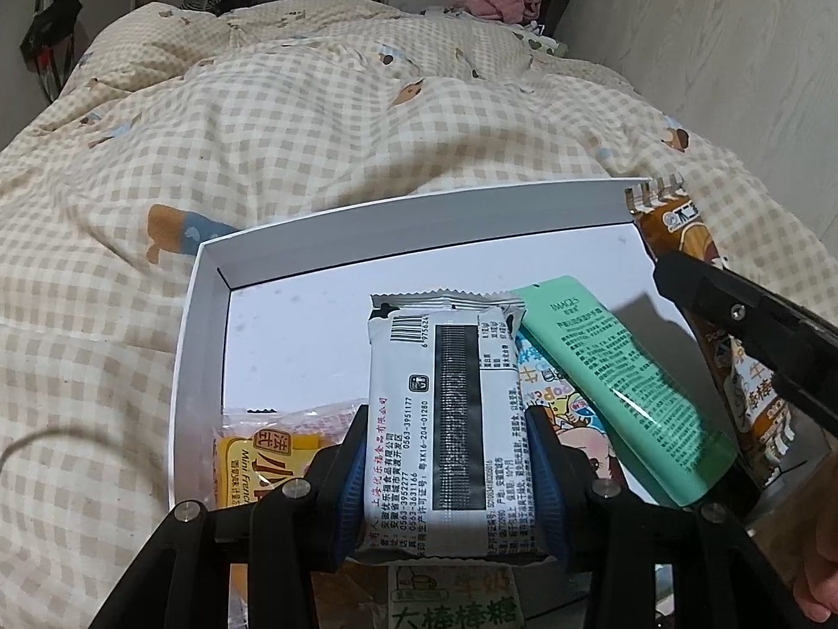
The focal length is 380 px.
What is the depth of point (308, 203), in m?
0.185
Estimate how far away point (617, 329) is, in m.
0.163
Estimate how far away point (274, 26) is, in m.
0.614
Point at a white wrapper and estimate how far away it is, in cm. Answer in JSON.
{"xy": [448, 483], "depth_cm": 9.2}
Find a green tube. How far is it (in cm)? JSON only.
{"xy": [630, 390], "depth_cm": 13.4}
